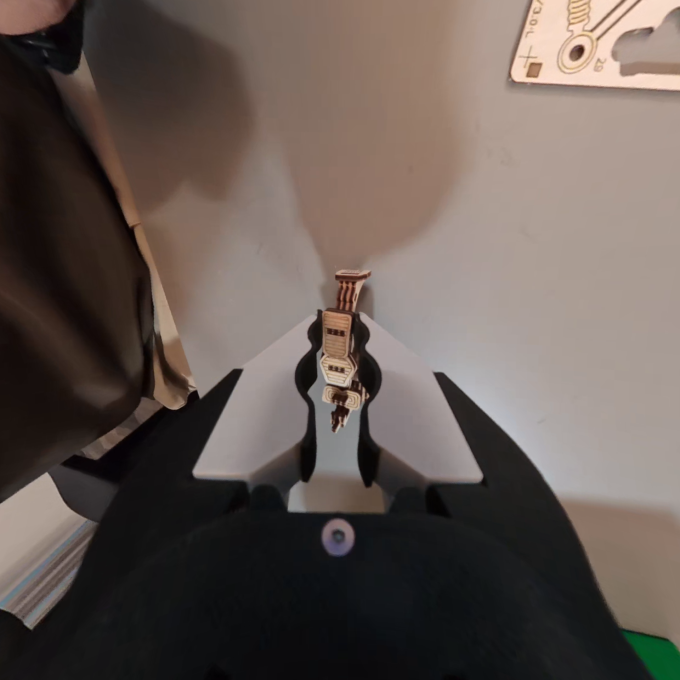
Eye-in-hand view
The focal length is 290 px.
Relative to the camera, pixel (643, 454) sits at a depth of 15.9 centimetres.
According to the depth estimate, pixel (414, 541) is 4.9 centimetres from the camera.
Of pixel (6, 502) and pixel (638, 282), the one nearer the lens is pixel (638, 282).
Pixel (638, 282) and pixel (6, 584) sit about 252.9 centimetres from each other.
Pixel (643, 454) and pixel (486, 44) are 21.6 centimetres apart.
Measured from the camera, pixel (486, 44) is 11.0 centimetres away.
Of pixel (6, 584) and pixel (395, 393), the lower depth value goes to pixel (395, 393).
